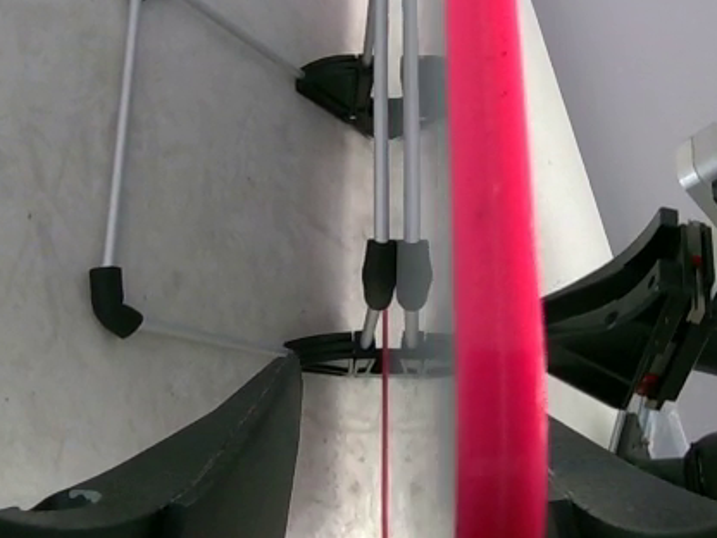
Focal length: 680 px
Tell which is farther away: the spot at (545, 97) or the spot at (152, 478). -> spot at (545, 97)
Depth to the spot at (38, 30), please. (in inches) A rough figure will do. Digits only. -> 10
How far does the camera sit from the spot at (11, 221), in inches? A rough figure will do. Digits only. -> 9
